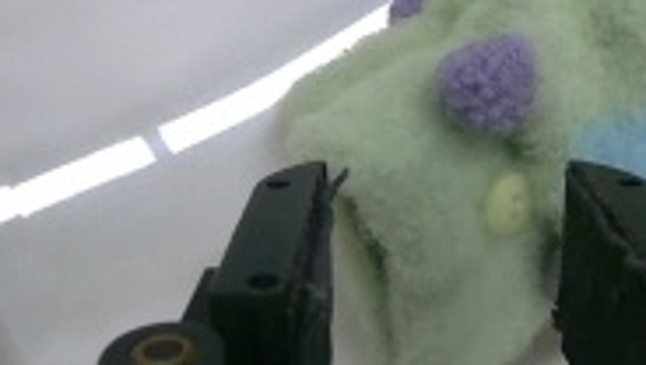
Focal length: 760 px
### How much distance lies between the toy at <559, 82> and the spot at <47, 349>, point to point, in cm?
Around 10.4 centimetres

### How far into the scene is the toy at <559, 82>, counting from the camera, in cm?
Around 12.1 centimetres

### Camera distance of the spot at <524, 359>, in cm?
Around 16.4 centimetres

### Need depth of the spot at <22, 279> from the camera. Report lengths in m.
Around 0.147 metres

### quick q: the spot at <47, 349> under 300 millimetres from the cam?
Yes

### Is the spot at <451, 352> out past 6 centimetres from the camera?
Yes

